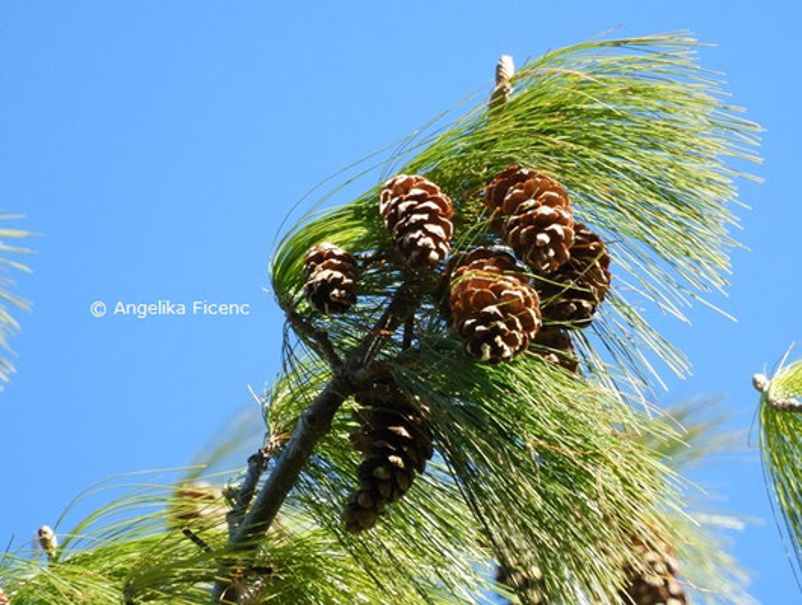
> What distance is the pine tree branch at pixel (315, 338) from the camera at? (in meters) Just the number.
1.43
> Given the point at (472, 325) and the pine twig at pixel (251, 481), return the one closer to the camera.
point at (472, 325)
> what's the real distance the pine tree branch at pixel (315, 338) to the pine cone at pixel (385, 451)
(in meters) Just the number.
0.13
